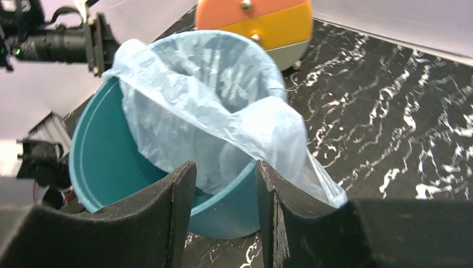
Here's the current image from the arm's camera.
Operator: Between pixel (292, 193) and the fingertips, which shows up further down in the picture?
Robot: pixel (292, 193)
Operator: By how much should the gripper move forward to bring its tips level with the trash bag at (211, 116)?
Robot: 6.8 cm
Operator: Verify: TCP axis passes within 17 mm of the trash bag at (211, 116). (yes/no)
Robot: no
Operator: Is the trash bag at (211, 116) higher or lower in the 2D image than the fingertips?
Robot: higher
